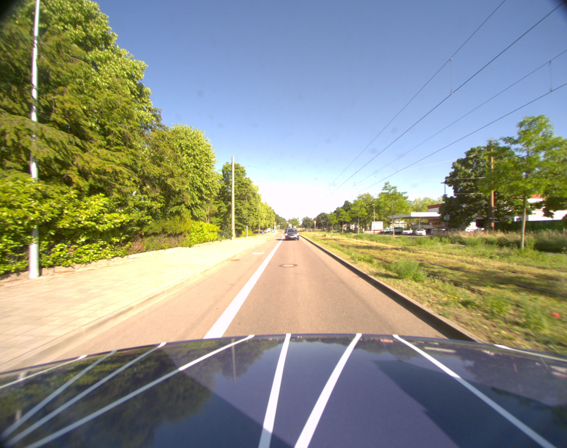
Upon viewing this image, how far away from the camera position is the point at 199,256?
38.9ft

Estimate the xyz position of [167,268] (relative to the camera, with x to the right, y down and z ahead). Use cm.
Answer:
(-465, 180, 844)

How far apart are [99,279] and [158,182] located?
6.47m

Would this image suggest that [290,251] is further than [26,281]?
Yes

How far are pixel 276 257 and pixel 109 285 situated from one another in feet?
24.2

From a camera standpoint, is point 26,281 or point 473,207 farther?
point 473,207

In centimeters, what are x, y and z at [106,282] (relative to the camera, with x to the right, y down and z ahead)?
(-526, 174, 630)

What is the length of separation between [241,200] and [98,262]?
22643 millimetres

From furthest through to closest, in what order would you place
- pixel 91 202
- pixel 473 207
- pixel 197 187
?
pixel 473 207
pixel 197 187
pixel 91 202

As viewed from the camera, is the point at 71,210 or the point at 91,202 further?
the point at 91,202

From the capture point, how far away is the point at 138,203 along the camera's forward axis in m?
10.2

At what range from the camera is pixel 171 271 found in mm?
7976

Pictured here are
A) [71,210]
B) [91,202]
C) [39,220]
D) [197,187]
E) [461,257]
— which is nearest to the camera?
[39,220]

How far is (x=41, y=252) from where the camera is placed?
6389 mm

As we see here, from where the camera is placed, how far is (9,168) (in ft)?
20.0

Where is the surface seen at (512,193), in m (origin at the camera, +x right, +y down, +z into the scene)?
(10.20, -1.34, 9.05)

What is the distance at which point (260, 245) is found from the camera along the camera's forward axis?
20.8m

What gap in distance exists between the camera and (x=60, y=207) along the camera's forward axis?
624 cm

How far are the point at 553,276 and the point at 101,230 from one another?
15.8m

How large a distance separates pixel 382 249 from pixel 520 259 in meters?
8.04

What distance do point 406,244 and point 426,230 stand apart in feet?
119

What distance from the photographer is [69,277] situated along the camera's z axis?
6.79m

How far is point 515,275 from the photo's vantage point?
6872 millimetres
